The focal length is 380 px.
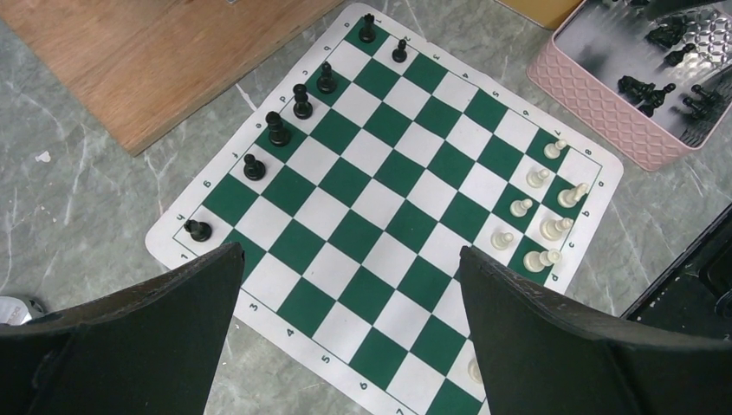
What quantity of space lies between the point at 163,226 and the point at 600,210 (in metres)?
0.409

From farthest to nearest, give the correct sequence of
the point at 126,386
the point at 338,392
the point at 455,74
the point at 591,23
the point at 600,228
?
the point at 591,23 > the point at 455,74 > the point at 600,228 > the point at 338,392 > the point at 126,386

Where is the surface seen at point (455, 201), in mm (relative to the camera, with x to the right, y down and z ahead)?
(84, -6, 353)

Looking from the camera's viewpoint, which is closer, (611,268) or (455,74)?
(611,268)

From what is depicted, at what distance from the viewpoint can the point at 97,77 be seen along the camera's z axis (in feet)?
1.138

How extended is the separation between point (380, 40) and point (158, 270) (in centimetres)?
31.2

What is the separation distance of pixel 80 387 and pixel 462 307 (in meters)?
0.299

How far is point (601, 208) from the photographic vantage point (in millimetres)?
364

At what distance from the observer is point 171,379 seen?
95mm

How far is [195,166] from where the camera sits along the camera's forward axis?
0.343 metres

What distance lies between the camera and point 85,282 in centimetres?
30.7

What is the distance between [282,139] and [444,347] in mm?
235

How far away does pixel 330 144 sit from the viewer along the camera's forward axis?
0.359 meters

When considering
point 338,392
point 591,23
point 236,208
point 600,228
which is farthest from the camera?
point 591,23

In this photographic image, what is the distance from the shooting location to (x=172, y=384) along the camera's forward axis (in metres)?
0.096

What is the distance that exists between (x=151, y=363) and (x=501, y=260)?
30.9 cm

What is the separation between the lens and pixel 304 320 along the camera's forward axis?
0.312 meters

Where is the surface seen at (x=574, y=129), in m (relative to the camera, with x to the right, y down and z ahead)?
(0.218, -0.081, 0.389)

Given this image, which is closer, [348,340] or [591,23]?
[348,340]

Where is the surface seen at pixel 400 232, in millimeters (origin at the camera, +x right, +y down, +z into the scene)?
(32, 23, 340)

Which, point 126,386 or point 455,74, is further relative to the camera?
point 455,74

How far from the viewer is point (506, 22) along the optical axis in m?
0.421

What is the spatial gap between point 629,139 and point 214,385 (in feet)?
1.447
